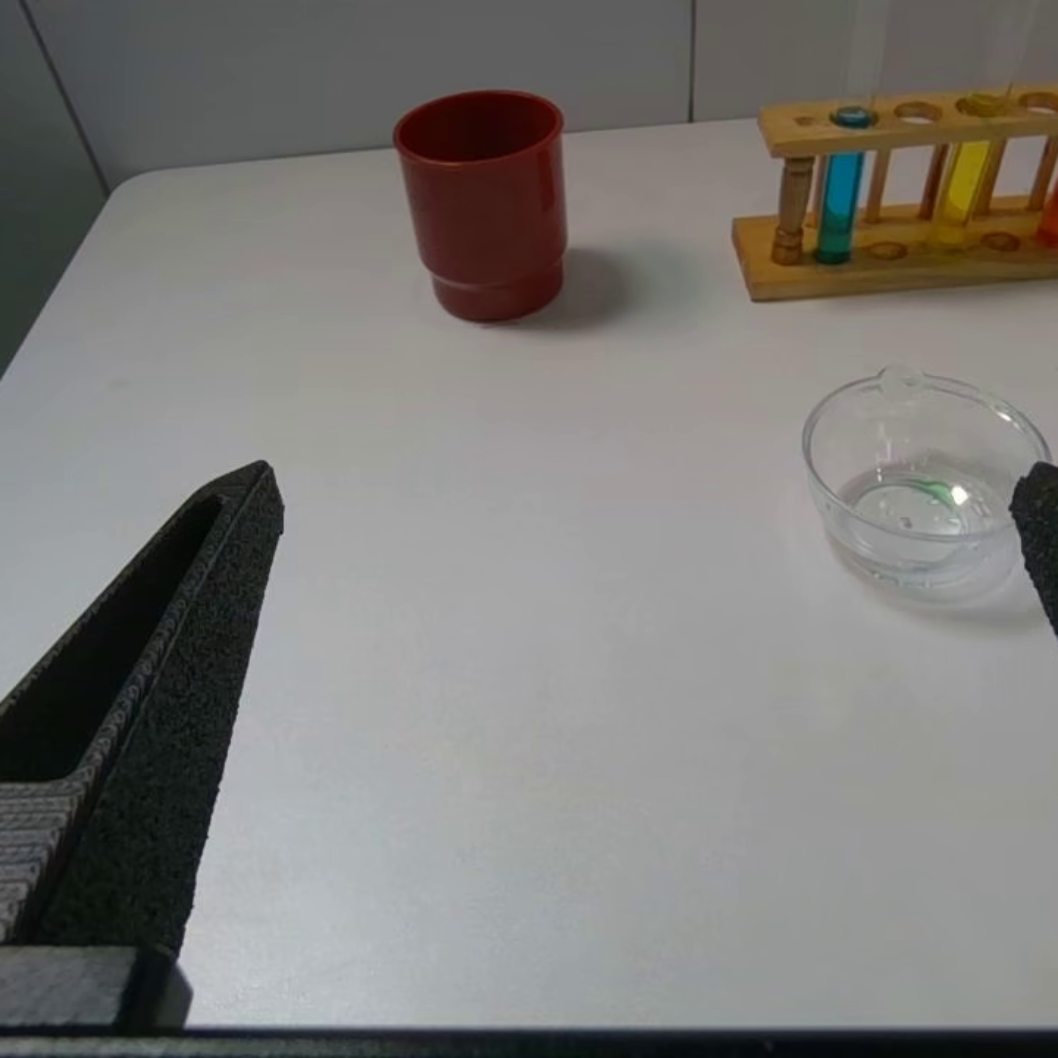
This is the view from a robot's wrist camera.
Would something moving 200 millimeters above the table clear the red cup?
yes
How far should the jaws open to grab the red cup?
73 millimeters
